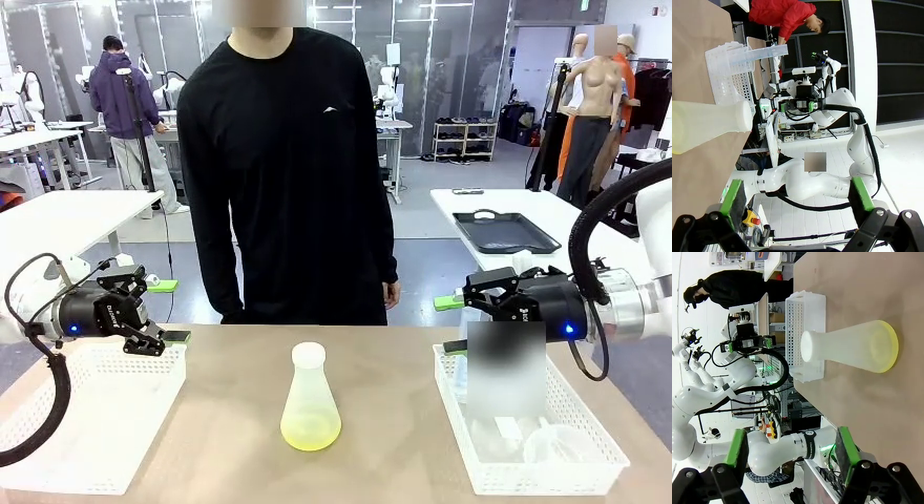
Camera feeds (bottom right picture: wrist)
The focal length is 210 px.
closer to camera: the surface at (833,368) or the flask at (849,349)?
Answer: Closer: the flask at (849,349)
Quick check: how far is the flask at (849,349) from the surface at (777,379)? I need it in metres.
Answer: roughly 1.533 m
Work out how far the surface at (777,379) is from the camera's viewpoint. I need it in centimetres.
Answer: I'd say 182.9 cm.
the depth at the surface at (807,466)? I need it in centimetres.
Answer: About 111.9 cm.
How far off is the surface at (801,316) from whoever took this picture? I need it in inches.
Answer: Approximately 30.5 in.
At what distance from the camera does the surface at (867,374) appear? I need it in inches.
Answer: Its depth is about 17.8 in.
